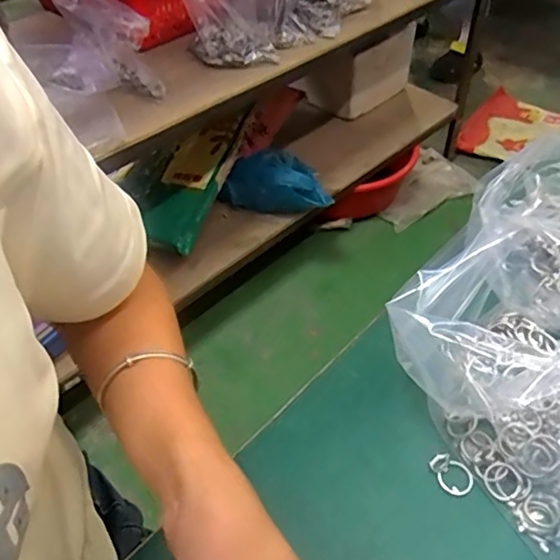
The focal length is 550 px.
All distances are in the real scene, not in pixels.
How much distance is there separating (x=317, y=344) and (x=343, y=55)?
0.805 m

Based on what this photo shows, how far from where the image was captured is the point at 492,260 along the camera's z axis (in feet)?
1.479

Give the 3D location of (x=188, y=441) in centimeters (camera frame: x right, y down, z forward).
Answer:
(-4.6, 8.0, 27.6)

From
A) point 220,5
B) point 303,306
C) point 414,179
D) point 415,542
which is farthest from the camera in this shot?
point 414,179

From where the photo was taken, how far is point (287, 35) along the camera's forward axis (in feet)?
3.699

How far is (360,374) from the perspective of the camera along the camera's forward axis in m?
0.412

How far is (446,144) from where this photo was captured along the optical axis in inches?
69.30

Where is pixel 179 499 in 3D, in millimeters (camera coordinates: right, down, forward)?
(-47, 104, 262)

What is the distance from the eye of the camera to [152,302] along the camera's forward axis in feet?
1.213

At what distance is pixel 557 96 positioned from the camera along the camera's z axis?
2179 millimetres

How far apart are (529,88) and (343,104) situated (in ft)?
3.582

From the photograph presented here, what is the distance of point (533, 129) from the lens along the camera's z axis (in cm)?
195.2

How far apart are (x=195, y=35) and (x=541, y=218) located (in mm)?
858

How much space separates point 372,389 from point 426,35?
2.512 m

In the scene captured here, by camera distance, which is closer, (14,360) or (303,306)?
(14,360)

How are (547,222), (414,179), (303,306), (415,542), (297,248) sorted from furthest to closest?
(414,179), (297,248), (303,306), (547,222), (415,542)

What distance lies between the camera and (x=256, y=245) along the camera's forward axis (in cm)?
130.6

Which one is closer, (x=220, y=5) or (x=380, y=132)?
(x=220, y=5)

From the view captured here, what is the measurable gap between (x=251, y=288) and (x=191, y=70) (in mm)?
619

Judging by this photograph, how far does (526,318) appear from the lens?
16.22 inches

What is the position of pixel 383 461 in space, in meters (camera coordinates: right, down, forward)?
(0.069, 0.121, 0.369)

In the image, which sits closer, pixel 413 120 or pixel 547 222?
pixel 547 222

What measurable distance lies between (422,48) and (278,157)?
5.079 ft
